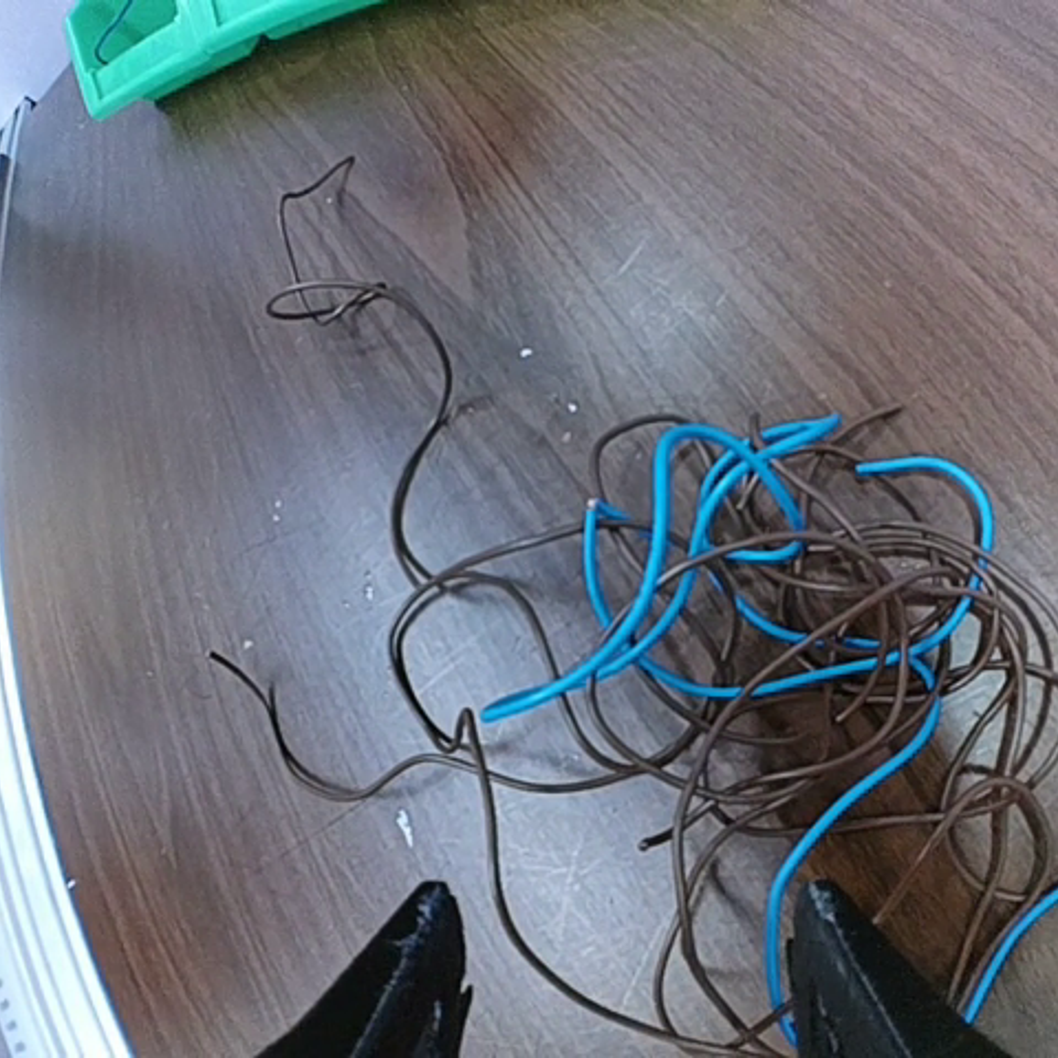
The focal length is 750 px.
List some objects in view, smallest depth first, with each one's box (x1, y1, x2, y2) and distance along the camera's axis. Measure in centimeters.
blue wire: [765, 659, 941, 1045]; 13.3 cm
green plastic basket: [66, 0, 381, 119]; 27.2 cm

